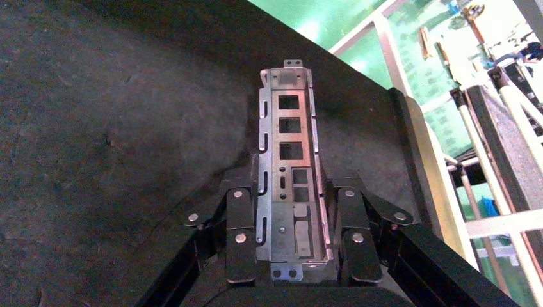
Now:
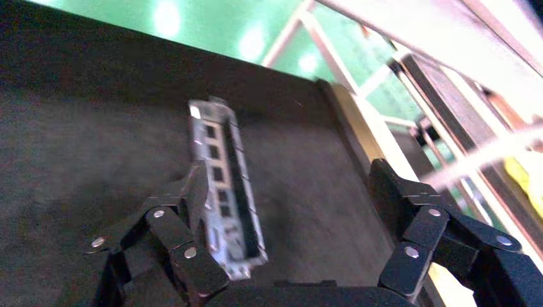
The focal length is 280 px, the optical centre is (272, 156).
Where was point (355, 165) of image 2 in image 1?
[414, 190]
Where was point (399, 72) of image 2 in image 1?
[461, 103]
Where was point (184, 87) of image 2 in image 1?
[269, 62]
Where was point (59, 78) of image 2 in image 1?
[155, 19]
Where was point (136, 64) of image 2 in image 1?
[229, 25]
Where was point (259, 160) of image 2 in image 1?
[326, 159]
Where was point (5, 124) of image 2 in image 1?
[97, 53]
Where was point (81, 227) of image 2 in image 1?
[147, 182]
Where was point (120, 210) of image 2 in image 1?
[187, 175]
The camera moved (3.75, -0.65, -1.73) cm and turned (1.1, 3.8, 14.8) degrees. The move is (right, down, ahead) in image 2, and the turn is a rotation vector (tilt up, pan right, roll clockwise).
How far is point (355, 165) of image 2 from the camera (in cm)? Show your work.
Match in image 1: (414, 190)
Lens distortion: small
Corrected for the turn = (414, 190) rotated by (-1.1, -3.8, -14.8) degrees = (396, 160)
Shift in x = 396 − 355 = 41 px
Pixels from centre = 396 − 272 = 124 px
Depth = (focal length × move right − pixels from centre × move ahead) ÷ shift = (280 × 3.75 − 124 × (-1.73)) ÷ 41 = (1050 − (-214.52)) ÷ 41 = 1264.52 ÷ 41 = 30.8 cm
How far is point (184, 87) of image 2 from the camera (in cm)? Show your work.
Match in image 1: (269, 62)
Lens distortion: small
Corrected for the turn = (269, 62) rotated by (-1.1, -3.8, -14.8) degrees = (227, 74)
Shift in x = 227 − 184 = 43 px
Pixels from centre = 227 − 272 = -45 px
Depth = (focal length × move right − pixels from centre × move ahead) ÷ shift = (280 × 3.75 − (-45) × (-1.73)) ÷ 43 = (1050 − 77.85) ÷ 43 = 972.15 ÷ 43 = 22.6 cm
